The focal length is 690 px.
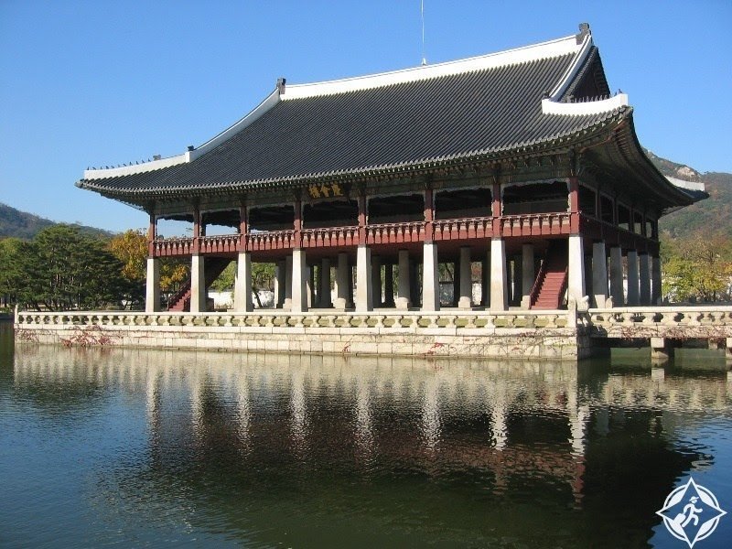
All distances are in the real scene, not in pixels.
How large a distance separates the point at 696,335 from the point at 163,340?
26.9m

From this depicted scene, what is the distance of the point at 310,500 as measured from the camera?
448 inches

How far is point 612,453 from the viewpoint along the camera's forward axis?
1395cm

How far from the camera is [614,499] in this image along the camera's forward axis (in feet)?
36.9

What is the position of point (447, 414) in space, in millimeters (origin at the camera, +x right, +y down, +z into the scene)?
(2119, 3611, 17812)

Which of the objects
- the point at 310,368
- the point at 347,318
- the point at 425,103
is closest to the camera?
the point at 310,368

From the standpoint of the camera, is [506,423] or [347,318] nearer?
[506,423]

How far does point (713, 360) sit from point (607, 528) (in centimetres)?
2228

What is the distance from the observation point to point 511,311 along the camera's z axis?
30578mm

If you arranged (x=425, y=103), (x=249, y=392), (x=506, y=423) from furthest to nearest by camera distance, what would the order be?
(x=425, y=103) → (x=249, y=392) → (x=506, y=423)

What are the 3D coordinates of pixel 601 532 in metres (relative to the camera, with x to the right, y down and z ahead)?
(3.41, 3.72, 9.95)

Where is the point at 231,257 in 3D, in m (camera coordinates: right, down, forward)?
(-9.26, -1.17, 47.56)

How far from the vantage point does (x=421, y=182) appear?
37250 millimetres

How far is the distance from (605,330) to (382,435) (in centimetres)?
1692

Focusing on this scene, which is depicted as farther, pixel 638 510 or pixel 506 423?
pixel 506 423

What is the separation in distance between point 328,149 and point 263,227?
11895 millimetres

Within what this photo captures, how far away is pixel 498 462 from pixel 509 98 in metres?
30.2

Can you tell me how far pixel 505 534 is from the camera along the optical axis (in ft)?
32.6

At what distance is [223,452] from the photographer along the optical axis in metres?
14.4

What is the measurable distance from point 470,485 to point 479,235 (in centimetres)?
2463

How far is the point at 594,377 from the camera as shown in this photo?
24.2m

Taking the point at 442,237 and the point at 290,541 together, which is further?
the point at 442,237

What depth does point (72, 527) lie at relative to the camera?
10539 mm
